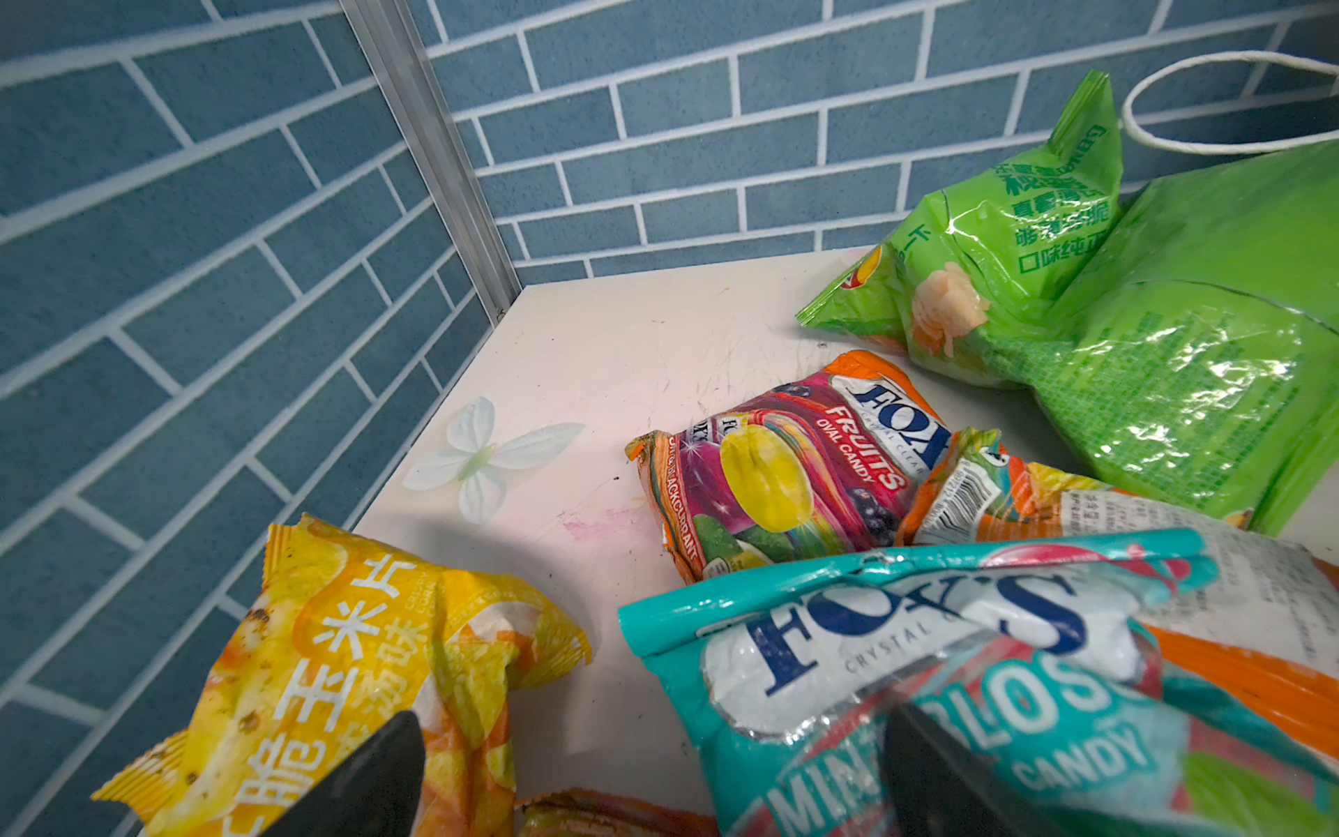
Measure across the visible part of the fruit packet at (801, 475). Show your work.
Real size ~ 12.7 cm
Edges: (664, 531), (940, 419)
Size in the image = sqrt((940 - 664)**2 + (531 - 419)**2) = 298 px
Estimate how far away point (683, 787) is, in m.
0.153
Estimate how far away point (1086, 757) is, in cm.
7.3
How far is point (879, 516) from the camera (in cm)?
17.0
